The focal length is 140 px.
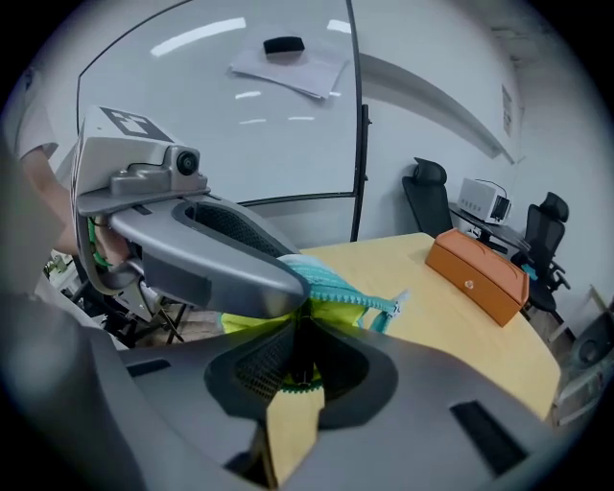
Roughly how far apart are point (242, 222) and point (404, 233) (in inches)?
50.06

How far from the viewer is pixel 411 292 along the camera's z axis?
25.0 centimetres

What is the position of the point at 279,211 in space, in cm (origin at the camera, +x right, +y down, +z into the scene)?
(-15.8, -21.6, 81.7)

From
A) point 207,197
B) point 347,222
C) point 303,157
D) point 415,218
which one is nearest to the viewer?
point 207,197

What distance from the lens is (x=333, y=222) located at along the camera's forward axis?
909 mm

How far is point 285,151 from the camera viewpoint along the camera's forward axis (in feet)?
1.306

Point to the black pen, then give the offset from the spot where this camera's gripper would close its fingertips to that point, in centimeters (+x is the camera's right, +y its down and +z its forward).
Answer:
[302,362], offset (0.4, 1.5, -3.2)

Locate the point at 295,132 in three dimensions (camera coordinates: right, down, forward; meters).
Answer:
(-0.036, -0.351, 0.370)

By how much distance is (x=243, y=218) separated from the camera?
0.370 ft

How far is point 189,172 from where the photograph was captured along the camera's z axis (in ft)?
0.328

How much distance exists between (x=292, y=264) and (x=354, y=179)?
50.8 centimetres

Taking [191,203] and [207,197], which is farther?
[207,197]

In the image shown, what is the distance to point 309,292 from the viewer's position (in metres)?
0.080

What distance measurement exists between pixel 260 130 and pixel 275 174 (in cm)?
14.1

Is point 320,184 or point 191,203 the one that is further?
point 320,184

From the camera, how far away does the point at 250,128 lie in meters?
0.337

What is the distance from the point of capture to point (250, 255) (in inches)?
2.97

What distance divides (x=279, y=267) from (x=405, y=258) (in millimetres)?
382
